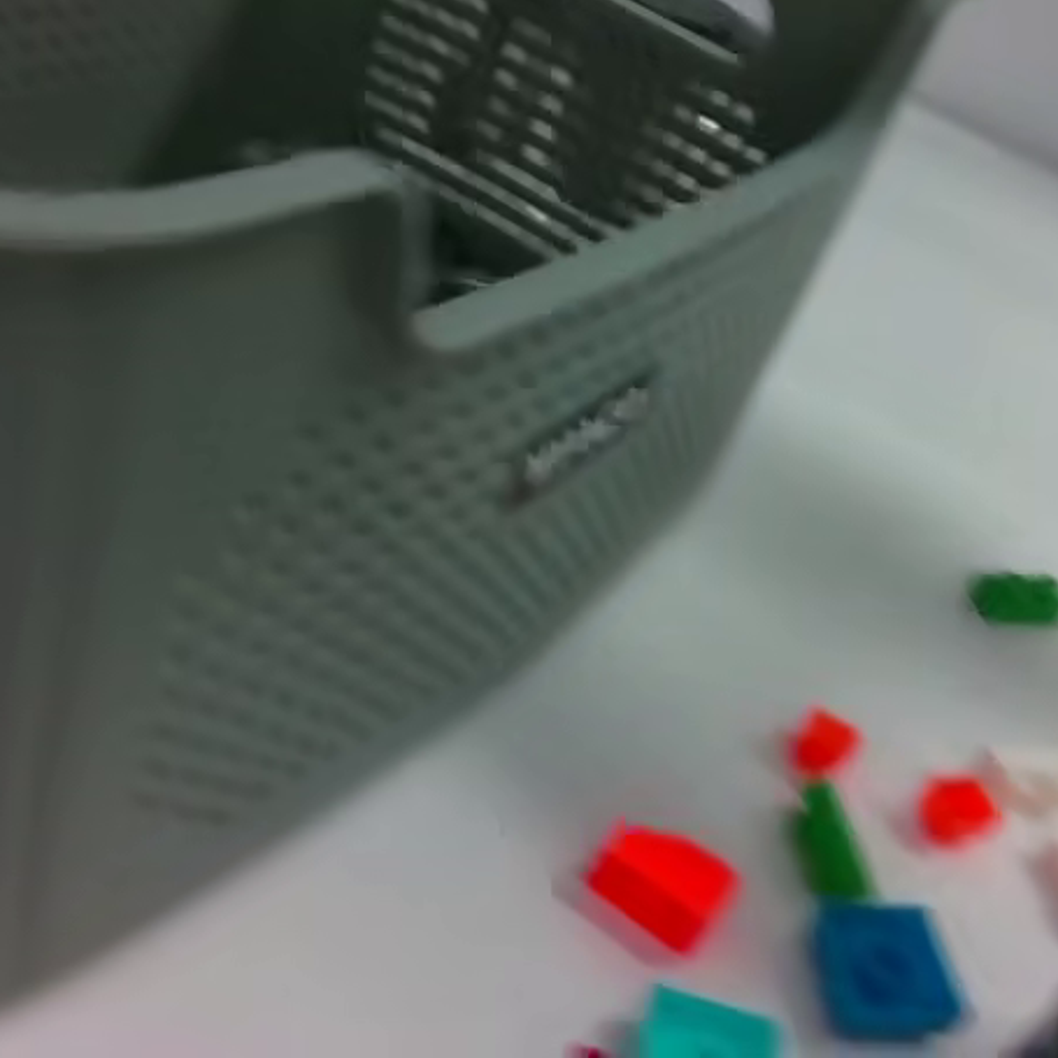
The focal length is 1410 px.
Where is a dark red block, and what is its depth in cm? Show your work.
Location: (673, 884)
Edge pixels: (610, 841), (715, 918)
Apparent span = √((715 - 610)² + (918 - 841)²) = 130 px
True span ≈ 3.1 cm
Depth = focal length · true span / apparent span = 1410 · 3.1 / 130 = 33.6 cm
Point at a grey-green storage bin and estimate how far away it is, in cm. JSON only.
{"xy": [187, 510], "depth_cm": 22.4}
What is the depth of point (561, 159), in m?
0.514
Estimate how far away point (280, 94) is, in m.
0.541
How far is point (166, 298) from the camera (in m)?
0.187
